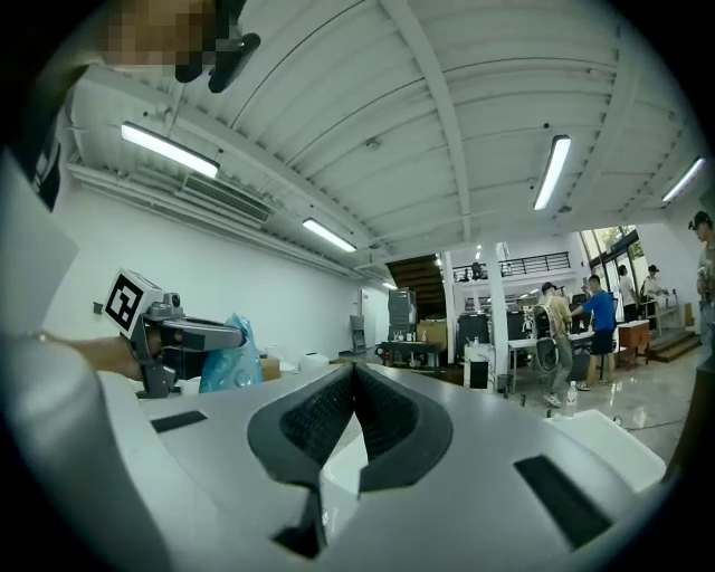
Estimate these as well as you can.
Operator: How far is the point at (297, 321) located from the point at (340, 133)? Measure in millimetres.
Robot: The 3D distance between the point at (297, 321) and the point at (340, 133) comes to 3311 mm.
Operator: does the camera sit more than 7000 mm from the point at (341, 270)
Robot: nope
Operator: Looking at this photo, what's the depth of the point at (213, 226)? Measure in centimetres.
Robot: The depth of the point at (213, 226) is 217.5 cm.
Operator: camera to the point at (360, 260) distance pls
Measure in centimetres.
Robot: From the lens, the point at (360, 260) is about 448.2 cm away.
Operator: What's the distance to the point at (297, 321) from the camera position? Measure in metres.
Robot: The distance from the camera to the point at (297, 321) is 3.453 m.
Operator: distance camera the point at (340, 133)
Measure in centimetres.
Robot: From the lens, the point at (340, 133) is about 131.4 cm away.
